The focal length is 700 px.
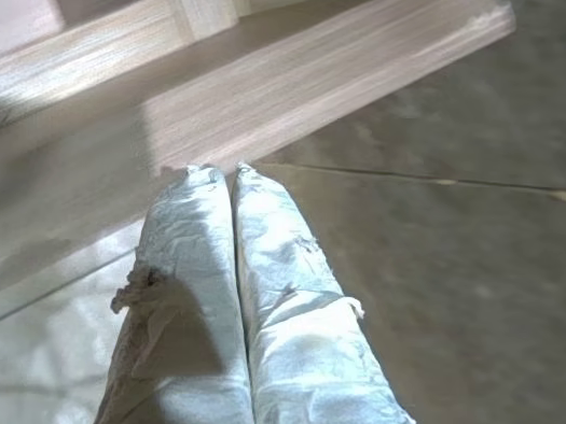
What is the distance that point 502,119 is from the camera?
0.299 metres

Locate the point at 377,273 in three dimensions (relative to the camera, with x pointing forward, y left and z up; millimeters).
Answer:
(425, -53, -36)

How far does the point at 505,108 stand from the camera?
0.968 ft

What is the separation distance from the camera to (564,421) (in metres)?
0.351

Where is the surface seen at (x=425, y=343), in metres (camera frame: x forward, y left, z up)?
(0.419, -0.079, -0.076)

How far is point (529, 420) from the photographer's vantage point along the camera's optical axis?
0.372 metres

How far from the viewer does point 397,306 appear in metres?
0.424

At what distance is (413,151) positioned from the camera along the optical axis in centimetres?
35.1

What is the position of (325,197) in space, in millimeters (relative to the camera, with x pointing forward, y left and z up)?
(434, -23, 9)

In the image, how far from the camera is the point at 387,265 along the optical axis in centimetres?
41.3

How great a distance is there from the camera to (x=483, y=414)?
402 mm

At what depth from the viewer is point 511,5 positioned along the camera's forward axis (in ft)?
0.888
